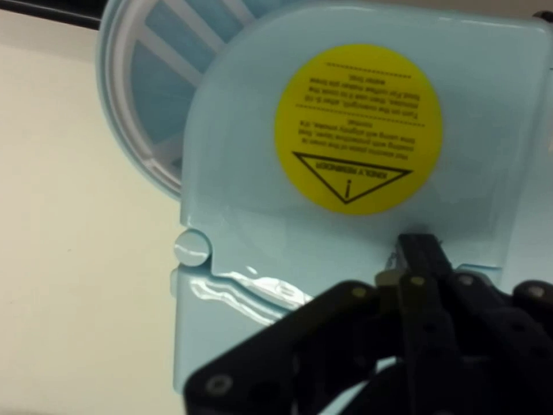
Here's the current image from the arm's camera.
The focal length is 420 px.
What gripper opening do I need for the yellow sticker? 6.5 cm.
